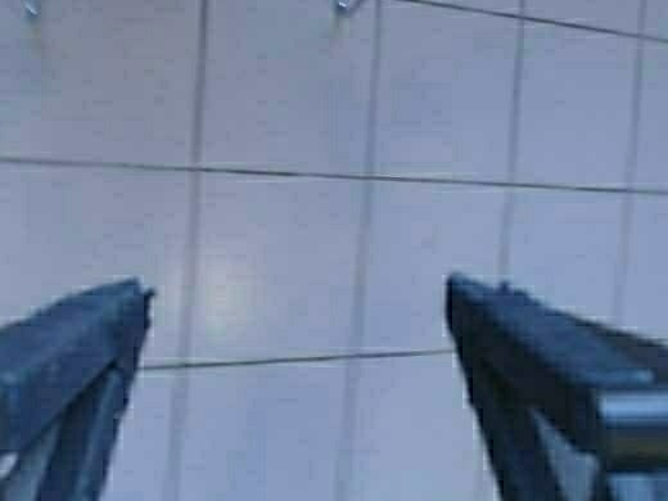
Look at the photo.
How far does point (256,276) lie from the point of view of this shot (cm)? Roughly 120 centimeters.
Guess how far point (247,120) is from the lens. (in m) It's about 1.18 meters away.
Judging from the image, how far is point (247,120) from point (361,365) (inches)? approx 16 inches
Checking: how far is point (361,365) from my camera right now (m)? 1.29 meters from the camera.
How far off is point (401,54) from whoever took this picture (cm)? Somewhere near 129 centimeters.
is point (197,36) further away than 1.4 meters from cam no
